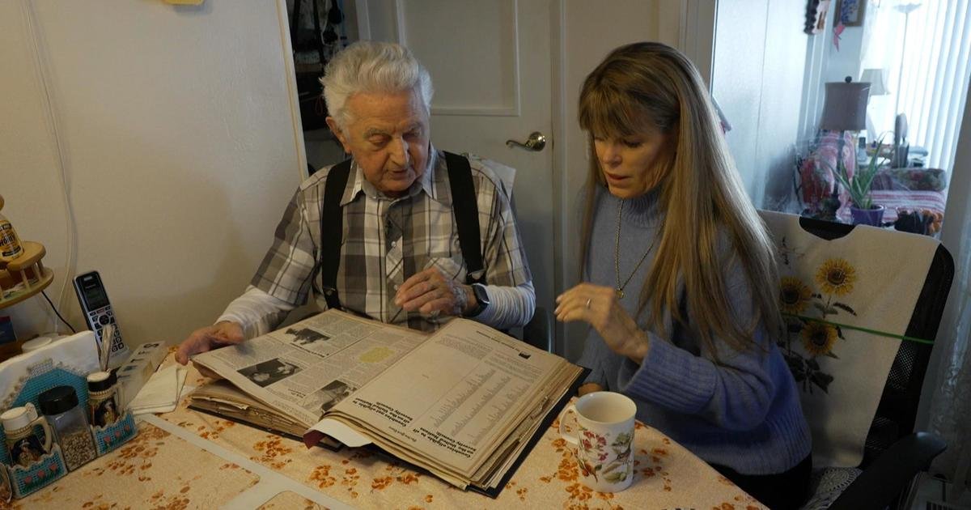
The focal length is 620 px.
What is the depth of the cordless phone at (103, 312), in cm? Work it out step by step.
Opposite edges: (84, 272), (117, 363)
Physical size across the view ≈ 20.0 cm
Apparent size = √((117 − 84)² + (363 − 272)²) = 97 px
Distance = focal length × physical size ÷ apparent size = 620 × 20.0 ÷ 97 = 127.8 cm
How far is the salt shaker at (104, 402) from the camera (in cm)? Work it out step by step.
Opposite edges: (101, 371), (106, 426)
Physical size across the view ≈ 8.4 cm
Apparent size = √((106 − 101)² + (426 − 371)²) = 55 px
Distance = focal length × physical size ÷ apparent size = 620 × 8.4 ÷ 55 = 94.7 cm
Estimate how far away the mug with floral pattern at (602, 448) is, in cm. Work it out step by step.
Opposite edges: (598, 391), (599, 492)
Physical size across the view ≈ 12.8 cm
Apparent size = √((599 − 598)² + (492 − 391)²) = 101 px
Distance = focal length × physical size ÷ apparent size = 620 × 12.8 ÷ 101 = 78.6 cm
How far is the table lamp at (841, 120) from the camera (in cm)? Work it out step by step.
Opposite edges: (849, 76), (836, 169)
Physical size across the view ≈ 25.2 cm
Apparent size = √((849 − 836)² + (169 − 76)²) = 94 px
Distance = focal length × physical size ÷ apparent size = 620 × 25.2 ÷ 94 = 166.2 cm
